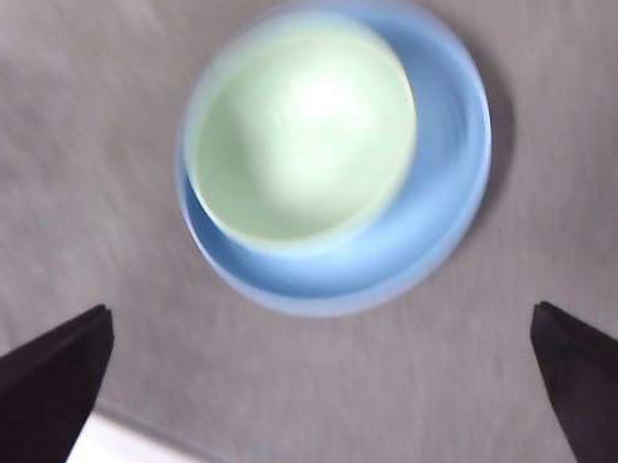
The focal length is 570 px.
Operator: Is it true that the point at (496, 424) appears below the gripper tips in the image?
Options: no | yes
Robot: yes
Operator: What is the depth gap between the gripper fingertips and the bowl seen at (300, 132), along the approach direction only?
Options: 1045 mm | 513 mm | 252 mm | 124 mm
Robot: 252 mm
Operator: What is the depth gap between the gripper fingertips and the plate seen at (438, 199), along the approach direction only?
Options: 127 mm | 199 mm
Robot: 199 mm
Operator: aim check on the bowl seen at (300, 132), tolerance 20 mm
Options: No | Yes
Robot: No
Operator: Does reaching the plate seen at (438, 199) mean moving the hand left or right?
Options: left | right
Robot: right
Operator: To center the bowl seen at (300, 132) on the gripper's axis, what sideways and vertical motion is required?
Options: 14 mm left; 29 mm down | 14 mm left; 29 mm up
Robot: 14 mm left; 29 mm down
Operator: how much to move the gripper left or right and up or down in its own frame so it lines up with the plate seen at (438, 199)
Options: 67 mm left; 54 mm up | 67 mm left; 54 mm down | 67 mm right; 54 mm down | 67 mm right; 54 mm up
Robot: 67 mm right; 54 mm down
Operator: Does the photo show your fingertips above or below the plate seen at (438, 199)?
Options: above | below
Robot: below
